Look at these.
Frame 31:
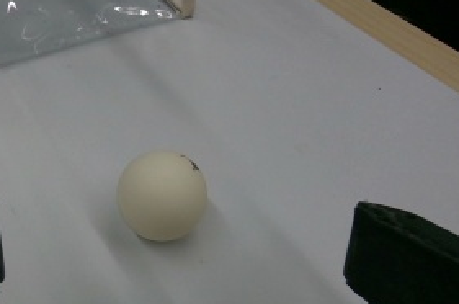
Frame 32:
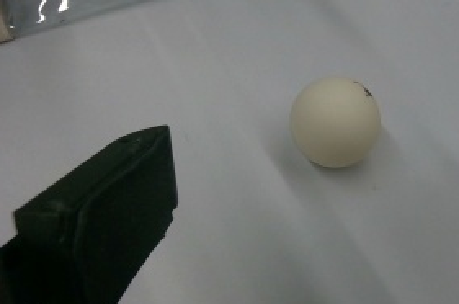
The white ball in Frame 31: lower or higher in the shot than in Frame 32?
lower
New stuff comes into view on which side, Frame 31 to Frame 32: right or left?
left
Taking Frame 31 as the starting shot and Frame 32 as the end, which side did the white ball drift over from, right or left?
left
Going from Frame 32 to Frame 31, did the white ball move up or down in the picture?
down
